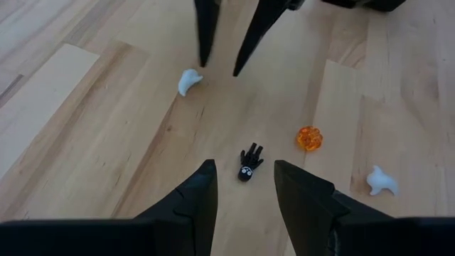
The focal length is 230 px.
Q: Would the white ghost at (190, 78) remain out ahead of the end effector after it moves 280 millimetres forward?
Options: No | Yes
A: No
Q: the move, not forward, that aims the claw at the white ghost at (190, 78)?
Options: right by 51 millimetres, then down by 25 millimetres | right by 51 millimetres, then up by 25 millimetres | left by 51 millimetres, then up by 25 millimetres | left by 51 millimetres, then down by 25 millimetres
A: left by 51 millimetres, then up by 25 millimetres
